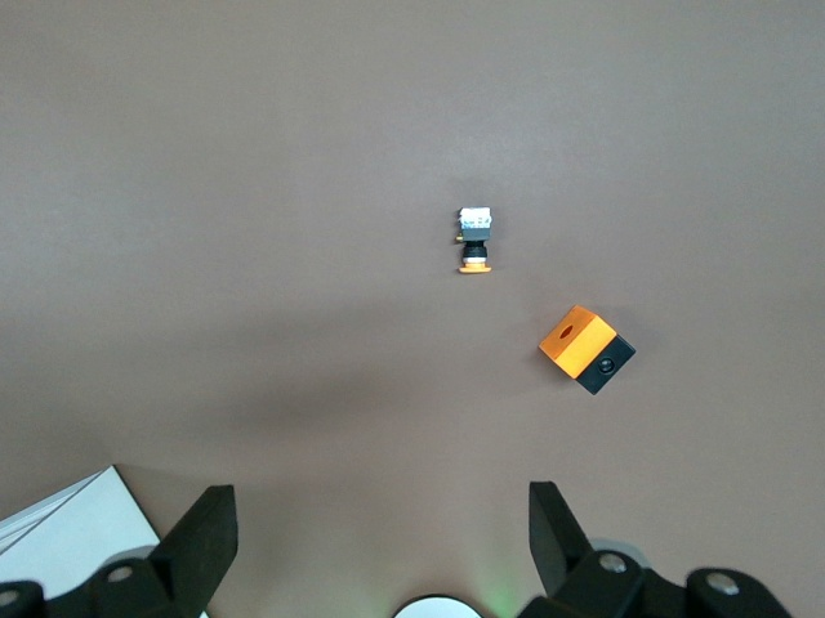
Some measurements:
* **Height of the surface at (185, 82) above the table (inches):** 0.0
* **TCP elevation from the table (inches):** 18.6
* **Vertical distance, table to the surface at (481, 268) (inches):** 1.1
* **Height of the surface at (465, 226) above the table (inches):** 1.1
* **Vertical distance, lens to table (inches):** 24.5
